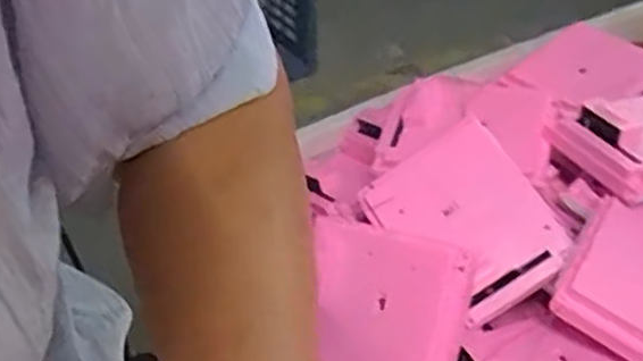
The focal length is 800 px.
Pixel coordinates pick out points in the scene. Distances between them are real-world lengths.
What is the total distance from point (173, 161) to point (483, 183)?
43.8 cm

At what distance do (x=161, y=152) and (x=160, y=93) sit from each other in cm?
4.6

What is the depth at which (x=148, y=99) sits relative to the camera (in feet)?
0.878

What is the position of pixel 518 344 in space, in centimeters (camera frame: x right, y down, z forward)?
(16.2, 13.5, 65.8)

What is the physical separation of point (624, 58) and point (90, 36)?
710mm

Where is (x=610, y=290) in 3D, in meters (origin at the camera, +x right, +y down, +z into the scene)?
(0.223, 0.085, 0.622)

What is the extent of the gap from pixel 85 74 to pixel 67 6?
0.025 m

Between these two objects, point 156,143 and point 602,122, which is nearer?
point 156,143

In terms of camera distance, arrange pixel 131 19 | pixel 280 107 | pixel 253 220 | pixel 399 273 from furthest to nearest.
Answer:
1. pixel 399 273
2. pixel 280 107
3. pixel 253 220
4. pixel 131 19

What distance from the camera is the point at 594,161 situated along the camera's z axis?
2.282 ft

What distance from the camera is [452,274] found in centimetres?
63.0

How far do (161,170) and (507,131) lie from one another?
0.536m

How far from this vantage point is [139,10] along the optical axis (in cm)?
24.0

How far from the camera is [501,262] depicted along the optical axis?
2.168 ft

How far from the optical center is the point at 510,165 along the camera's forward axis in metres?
0.707

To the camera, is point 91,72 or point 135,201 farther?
point 135,201

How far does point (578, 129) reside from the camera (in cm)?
72.2

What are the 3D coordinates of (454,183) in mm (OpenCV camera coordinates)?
(116, 3, 700)

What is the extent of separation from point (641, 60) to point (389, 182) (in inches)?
12.10

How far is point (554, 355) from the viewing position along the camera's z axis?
0.644m

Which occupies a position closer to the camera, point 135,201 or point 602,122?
point 135,201

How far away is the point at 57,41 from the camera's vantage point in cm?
22.8

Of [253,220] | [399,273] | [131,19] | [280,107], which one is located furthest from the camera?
[399,273]
